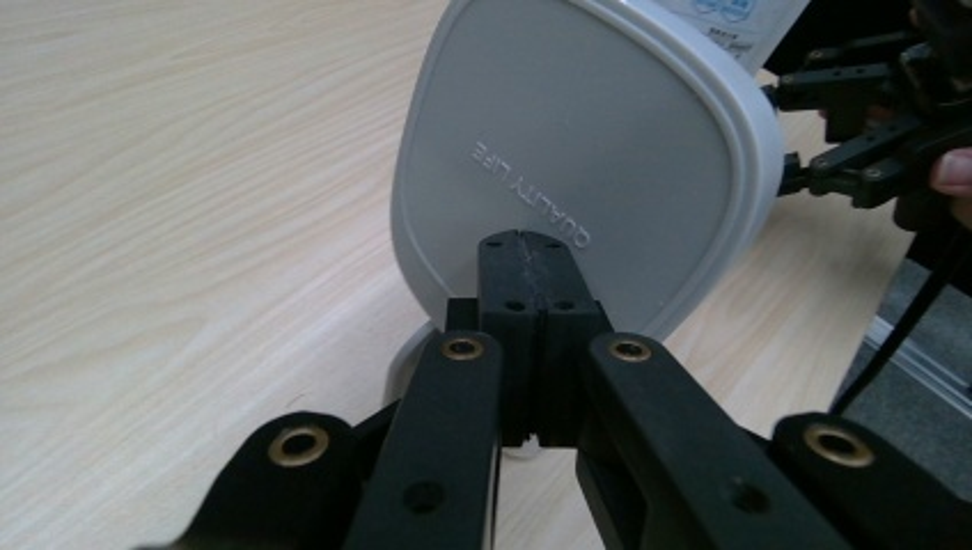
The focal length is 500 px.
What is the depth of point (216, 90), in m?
0.316
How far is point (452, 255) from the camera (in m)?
0.120
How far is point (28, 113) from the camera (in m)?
0.279
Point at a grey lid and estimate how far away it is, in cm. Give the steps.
Position in the image: (592, 138)
Edge pixels: (399, 157), (779, 174)
Apparent size = √((779 - 399)² + (174 - 157)²) = 380 px
True size ≈ 8.0 cm
Depth = focal length × true size / apparent size = 500 × 8.0 / 380 = 10.5 cm
